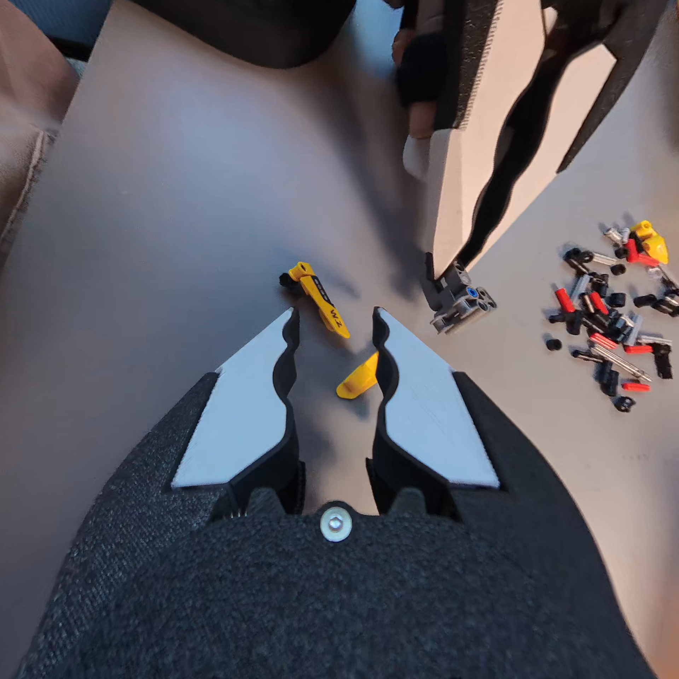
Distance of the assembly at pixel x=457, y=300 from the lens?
~0.132 meters
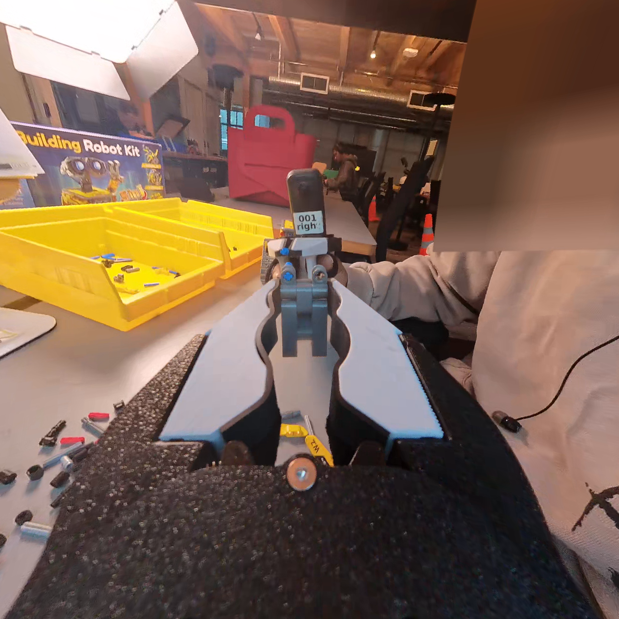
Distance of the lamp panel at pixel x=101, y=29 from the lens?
~0.481 meters
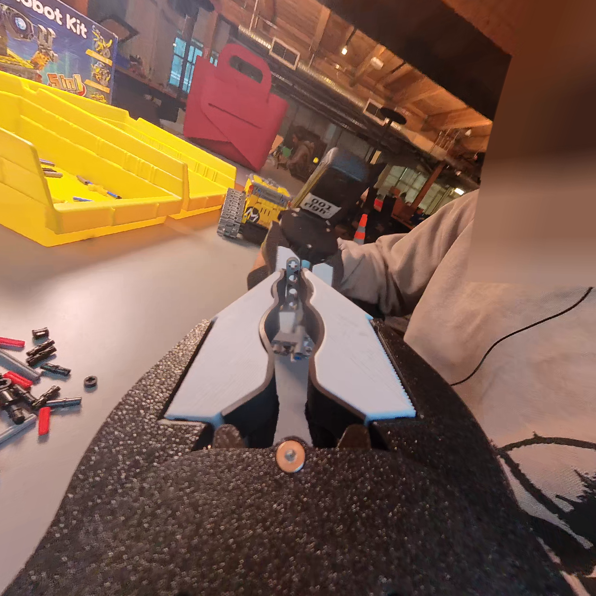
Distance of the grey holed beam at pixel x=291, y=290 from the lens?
~0.150 meters
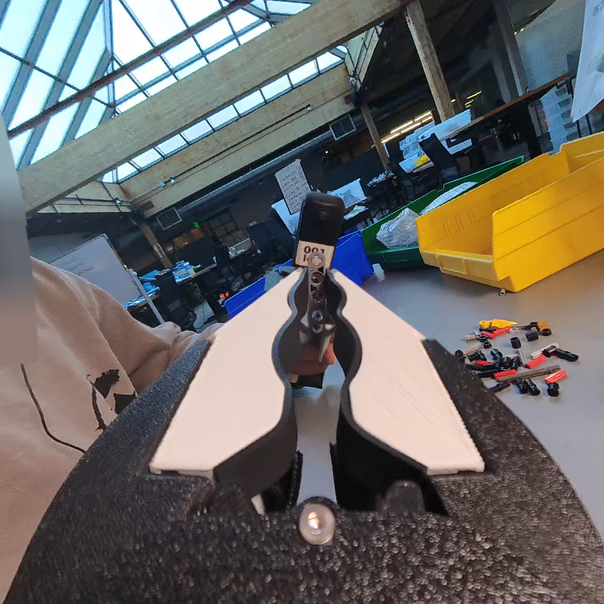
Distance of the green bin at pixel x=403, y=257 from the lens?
~0.638 meters
